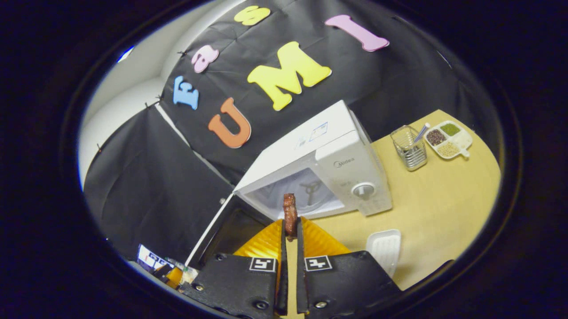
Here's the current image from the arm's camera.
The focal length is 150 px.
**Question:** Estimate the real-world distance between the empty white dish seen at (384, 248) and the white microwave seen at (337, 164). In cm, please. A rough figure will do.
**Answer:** approx. 25 cm

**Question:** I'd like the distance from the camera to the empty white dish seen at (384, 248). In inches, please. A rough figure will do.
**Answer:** approx. 8 in

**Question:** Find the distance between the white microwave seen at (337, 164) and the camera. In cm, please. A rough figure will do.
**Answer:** approx. 24 cm

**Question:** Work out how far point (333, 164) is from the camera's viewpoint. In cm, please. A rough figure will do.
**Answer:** approx. 24 cm

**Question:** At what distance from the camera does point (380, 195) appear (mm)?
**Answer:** approx. 252 mm

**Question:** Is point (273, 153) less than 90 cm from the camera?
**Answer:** yep

